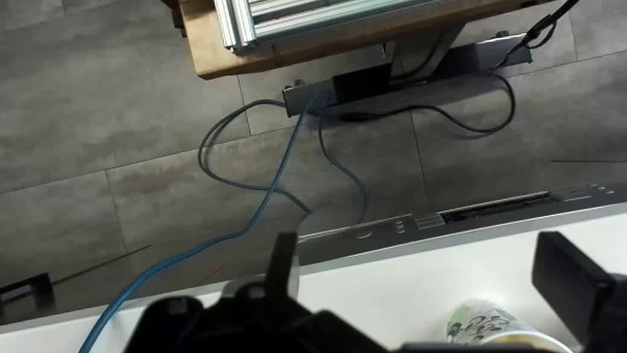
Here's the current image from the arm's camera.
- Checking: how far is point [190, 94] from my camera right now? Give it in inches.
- 50.0 in
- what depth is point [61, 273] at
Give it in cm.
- 136.6 cm
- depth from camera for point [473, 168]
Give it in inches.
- 45.9 in
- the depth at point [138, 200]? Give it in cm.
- 131.9 cm
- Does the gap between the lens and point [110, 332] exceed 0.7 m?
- nope
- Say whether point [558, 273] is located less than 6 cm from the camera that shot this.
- nope
